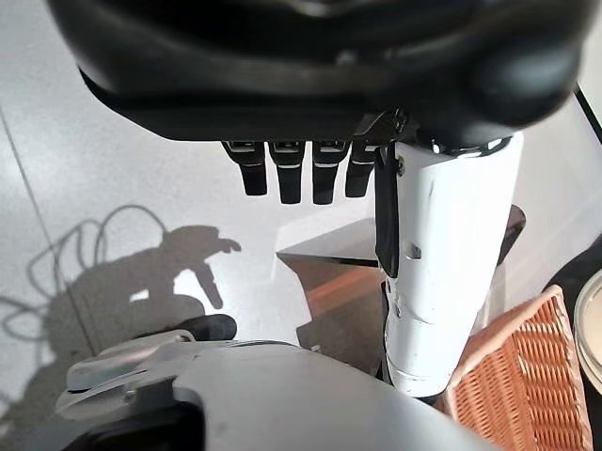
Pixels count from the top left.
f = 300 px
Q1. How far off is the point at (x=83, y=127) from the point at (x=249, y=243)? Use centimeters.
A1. It comes to 37.7 cm.

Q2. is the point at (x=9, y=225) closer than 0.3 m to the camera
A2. No

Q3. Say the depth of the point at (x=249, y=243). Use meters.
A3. It's roughly 0.645 m from the lens.

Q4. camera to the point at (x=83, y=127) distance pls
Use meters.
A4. Estimated at 0.568 m.

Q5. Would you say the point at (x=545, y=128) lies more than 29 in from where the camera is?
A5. Yes

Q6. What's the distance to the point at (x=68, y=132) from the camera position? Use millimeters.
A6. 556 mm.

